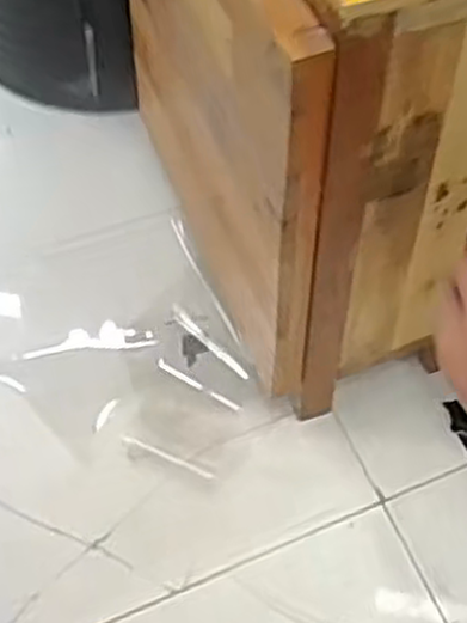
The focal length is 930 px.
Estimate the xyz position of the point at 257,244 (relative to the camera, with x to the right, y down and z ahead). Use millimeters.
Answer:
(28, -80, 1106)

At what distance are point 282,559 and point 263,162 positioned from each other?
0.558 meters

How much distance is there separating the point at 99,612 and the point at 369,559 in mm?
348

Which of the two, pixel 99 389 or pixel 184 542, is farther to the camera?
pixel 99 389

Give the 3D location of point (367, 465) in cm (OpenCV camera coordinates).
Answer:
(19.1, 21.8, 134.6)

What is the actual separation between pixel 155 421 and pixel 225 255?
258 mm

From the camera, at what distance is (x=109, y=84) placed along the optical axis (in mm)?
1588

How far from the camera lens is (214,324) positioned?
57.83 inches

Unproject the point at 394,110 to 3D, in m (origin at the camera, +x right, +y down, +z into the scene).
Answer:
(0.158, -0.196, 0.887)

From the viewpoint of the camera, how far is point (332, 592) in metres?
1.240

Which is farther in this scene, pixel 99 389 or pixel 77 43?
pixel 77 43

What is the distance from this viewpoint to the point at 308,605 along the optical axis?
1.236m

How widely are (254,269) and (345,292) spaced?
0.383ft

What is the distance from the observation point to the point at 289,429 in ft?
4.450

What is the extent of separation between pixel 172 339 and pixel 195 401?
12.6 centimetres

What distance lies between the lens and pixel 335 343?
4.066 ft

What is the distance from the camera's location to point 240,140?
1055 mm

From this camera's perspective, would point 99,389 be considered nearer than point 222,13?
No

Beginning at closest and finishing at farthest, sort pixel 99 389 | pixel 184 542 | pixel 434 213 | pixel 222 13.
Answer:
pixel 222 13 → pixel 434 213 → pixel 184 542 → pixel 99 389

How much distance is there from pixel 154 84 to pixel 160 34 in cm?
12.3

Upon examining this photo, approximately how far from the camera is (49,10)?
154.9 cm

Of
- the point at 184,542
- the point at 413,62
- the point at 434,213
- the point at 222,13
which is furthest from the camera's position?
the point at 184,542

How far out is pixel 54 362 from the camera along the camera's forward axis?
4.781 ft
